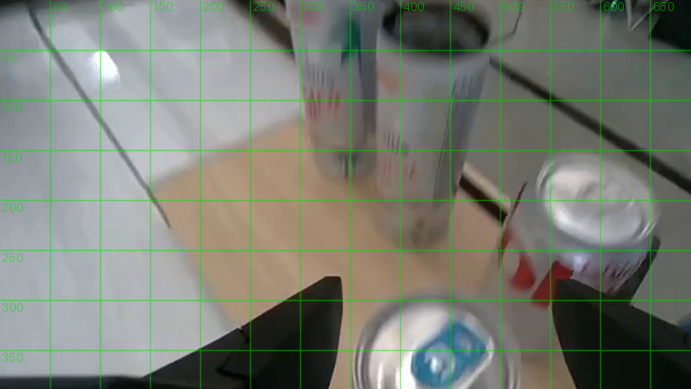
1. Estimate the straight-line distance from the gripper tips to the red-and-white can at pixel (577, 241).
99 mm
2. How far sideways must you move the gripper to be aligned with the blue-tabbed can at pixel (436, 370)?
2 mm left
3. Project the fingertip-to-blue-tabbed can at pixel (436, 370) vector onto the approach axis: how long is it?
13 mm
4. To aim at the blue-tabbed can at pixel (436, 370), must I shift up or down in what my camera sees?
down
